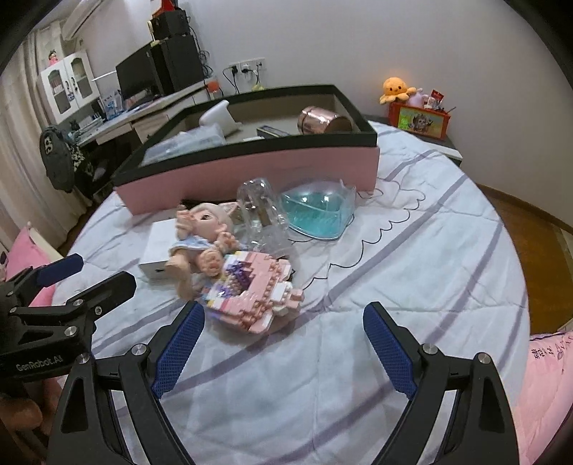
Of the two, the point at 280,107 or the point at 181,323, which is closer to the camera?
the point at 181,323

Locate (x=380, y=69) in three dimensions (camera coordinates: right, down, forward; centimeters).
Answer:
(54.5, -98.0, 84.1)

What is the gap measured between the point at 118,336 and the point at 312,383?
149 millimetres

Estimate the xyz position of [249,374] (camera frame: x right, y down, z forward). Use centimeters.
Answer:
(-1.9, 7.4, 11.1)

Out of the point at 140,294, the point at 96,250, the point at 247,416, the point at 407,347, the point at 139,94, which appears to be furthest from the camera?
the point at 139,94

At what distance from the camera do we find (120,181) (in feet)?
0.628

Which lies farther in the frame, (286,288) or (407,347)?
(286,288)

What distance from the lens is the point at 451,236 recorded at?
0.480 feet

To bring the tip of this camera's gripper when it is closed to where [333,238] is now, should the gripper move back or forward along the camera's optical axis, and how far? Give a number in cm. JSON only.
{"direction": "forward", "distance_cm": 3.6}

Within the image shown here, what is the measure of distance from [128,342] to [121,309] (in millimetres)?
34

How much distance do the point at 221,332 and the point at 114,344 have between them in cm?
9.7

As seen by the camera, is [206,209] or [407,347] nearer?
[407,347]

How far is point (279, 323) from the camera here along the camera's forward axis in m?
0.129

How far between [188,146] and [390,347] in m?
0.220

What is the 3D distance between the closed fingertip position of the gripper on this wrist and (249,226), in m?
0.063

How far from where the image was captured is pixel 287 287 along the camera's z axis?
0.408ft

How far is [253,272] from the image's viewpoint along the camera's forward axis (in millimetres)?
131

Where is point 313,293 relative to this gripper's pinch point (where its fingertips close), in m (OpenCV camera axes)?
(0.019, -0.005, 0.010)

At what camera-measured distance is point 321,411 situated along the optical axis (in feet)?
0.302

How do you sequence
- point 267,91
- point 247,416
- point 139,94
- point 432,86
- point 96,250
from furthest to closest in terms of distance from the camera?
point 139,94, point 432,86, point 267,91, point 96,250, point 247,416

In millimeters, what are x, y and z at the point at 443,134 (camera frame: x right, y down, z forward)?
(856, -590, 826)

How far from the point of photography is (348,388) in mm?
98

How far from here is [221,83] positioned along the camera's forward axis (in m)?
1.145

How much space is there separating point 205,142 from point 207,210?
2.88 inches

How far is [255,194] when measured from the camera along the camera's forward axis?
158mm

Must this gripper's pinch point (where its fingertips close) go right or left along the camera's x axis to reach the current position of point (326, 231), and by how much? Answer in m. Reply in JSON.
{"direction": "right", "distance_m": 0.033}

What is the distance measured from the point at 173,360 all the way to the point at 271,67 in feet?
4.801
